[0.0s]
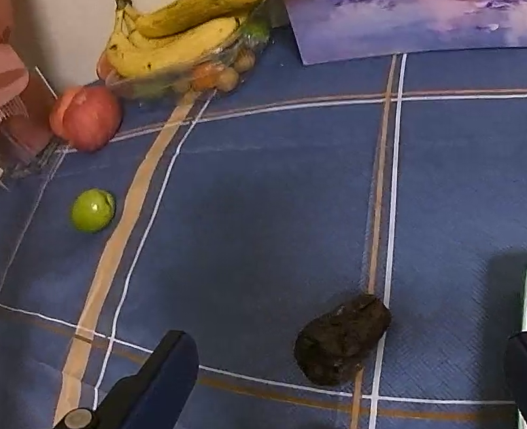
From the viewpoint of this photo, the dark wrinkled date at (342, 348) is 18.4 centimeters away.
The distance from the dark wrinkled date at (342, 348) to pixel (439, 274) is 7.2 centimeters.
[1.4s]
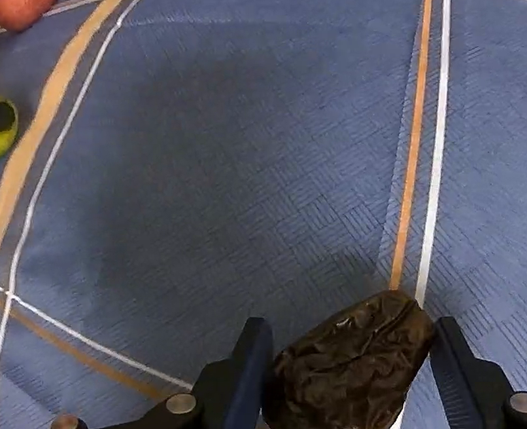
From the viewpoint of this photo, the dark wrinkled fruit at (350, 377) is 9.2 centimeters away.
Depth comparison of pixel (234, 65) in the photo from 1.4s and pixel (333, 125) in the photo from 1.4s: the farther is pixel (234, 65) in the photo from 1.4s.
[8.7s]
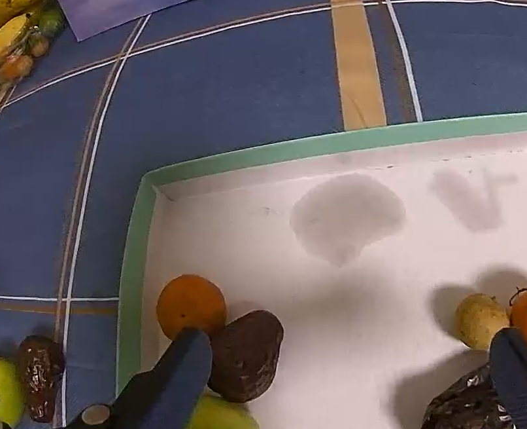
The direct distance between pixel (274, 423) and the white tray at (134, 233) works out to 12.3 centimeters.
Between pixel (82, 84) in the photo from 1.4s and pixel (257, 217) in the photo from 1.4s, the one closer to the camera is pixel (257, 217) in the photo from 1.4s.
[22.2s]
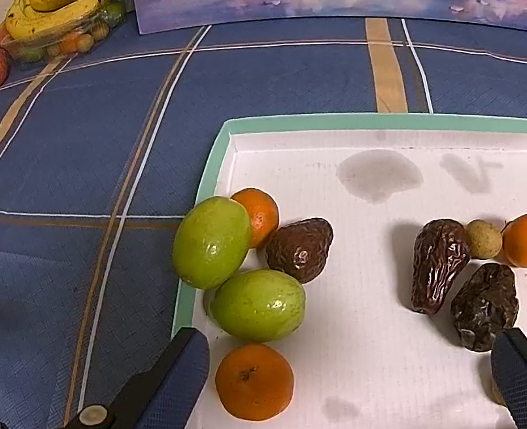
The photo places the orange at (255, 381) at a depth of 17.4 centimeters.
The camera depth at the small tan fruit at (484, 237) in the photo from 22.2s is 20.5 centimeters.
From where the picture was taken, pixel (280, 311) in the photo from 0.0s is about 23.8 centimeters away.
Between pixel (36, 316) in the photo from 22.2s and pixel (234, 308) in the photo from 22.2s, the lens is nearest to pixel (234, 308) in the photo from 22.2s.
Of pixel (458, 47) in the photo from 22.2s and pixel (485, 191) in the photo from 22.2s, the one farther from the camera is pixel (458, 47) in the photo from 22.2s.
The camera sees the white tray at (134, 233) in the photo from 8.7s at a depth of 21.6 centimeters.
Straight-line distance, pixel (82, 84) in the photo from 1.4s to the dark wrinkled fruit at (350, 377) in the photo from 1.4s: 22.5 centimeters.
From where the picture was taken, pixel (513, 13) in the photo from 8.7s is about 24.0 centimeters away.
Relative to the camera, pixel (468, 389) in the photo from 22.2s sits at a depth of 17.7 centimeters.
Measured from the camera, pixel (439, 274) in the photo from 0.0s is 20.7 centimeters away.
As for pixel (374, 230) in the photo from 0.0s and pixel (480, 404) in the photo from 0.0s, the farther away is pixel (374, 230) in the photo from 0.0s.
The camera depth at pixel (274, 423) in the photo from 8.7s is 17.4 centimeters.
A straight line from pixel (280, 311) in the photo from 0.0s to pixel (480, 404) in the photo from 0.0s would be 12.8 centimeters long.
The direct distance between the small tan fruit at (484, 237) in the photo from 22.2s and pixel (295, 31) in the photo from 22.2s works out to 32.1 centimeters.
